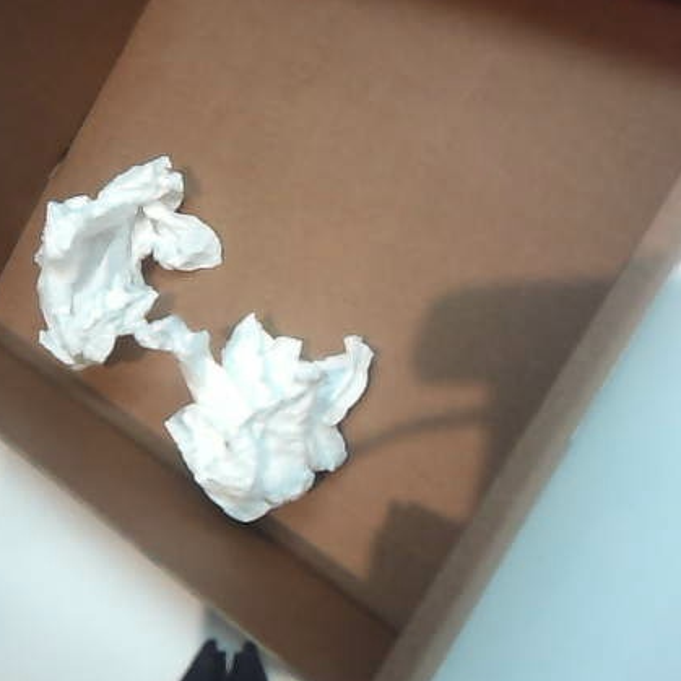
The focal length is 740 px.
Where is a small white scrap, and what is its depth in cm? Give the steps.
Location: (98, 298)
Opposite edges: (43, 310), (183, 192)
Size in the image = sqrt((183 - 43)^2 + (310 - 192)^2) = 183 px
Actual size: about 5.8 cm
Distance from the camera = focal length * actual size / size in the image = 740 * 5.8 / 183 = 23.5 cm
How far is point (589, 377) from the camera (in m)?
0.14
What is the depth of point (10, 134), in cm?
24.4
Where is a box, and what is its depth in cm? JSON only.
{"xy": [465, 184], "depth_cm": 20.9}
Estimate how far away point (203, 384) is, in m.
0.19
